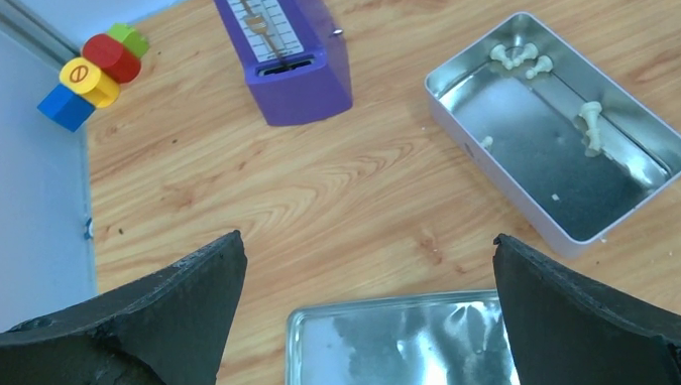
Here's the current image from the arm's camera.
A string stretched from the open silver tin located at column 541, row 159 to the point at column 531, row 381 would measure 29.7 centimeters.
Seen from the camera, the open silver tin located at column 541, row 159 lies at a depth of 36.9 centimeters.
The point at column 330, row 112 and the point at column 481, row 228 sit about 18.8 centimeters from each other.
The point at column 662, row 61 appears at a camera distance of 37.0 centimeters.
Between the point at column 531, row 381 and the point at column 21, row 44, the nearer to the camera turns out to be the point at column 531, row 381.
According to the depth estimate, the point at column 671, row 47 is 37.2 centimeters from the camera.
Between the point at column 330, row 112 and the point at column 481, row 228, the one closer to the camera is the point at column 481, row 228.
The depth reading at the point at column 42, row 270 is 44.6 centimeters.
